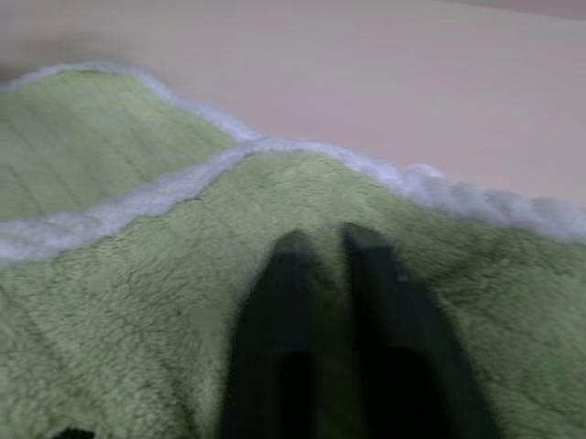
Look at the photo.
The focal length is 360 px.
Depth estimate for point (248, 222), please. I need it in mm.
Looks like 107 mm.
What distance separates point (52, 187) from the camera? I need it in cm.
Somewhere near 12.6 cm.
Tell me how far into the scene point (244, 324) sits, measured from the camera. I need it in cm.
6.4 cm or so.
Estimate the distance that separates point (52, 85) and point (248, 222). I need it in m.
Estimated: 0.153 m.
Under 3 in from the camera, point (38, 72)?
No
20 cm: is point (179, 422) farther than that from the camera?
No
